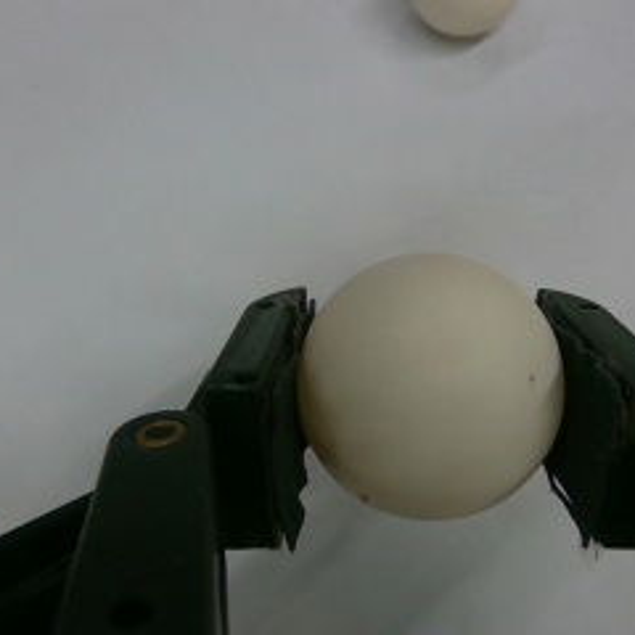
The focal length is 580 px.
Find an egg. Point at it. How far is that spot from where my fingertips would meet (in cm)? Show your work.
Where the fingertips would meet: at (416, 356), depth ≈ 11.4 cm
Egg: at (432, 384), depth ≈ 7.6 cm
Ahead = object depth − fingertip depth = 7.6 − 11.4 = -3.8 cm
Right of the fingertips ≈ -0.1 cm
Down from the fingertips ≈ 0.1 cm
Straight-line distance = √(ahead² + right² + down²) = √((-3.8)² + (-0.1)² + 0.1²) = 3.8 cm
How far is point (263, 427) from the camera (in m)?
0.075
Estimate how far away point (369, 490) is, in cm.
8.1
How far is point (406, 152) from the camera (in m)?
0.184
